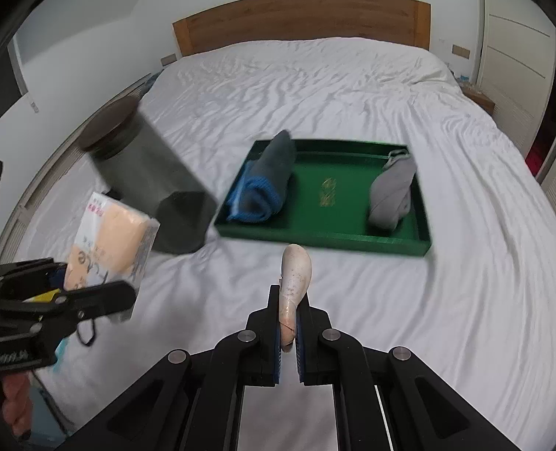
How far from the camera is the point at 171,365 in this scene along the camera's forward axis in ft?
0.200

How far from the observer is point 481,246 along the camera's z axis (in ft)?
0.721

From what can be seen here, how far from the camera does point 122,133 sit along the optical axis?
0.183 metres

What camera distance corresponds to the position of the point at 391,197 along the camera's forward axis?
0.265 metres

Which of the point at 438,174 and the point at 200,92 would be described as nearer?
the point at 438,174

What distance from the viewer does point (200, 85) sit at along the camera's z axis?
0.896 meters

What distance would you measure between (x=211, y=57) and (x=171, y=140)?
948 millimetres

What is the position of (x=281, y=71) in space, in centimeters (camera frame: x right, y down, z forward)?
(0.8, -66.6, 82.6)

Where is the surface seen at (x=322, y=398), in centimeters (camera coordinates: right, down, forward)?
(4.2, 16.9, 17.4)

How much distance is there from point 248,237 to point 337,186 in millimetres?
154

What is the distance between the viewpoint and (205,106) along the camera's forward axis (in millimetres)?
671

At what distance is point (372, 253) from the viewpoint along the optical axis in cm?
26.1

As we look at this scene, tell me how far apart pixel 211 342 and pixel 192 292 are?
0.071m

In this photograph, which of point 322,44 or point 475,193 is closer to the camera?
point 475,193

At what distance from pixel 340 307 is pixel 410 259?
0.105 metres

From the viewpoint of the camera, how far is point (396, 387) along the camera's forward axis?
1.99 inches

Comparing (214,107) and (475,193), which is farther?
(214,107)

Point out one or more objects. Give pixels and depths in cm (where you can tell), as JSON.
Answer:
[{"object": "green tray", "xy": [319, 235], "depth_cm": 27.3}, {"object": "dark glass jar", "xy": [150, 176]}, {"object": "wooden headboard", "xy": [301, 19]}, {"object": "bed", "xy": [337, 92], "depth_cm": 57.4}]
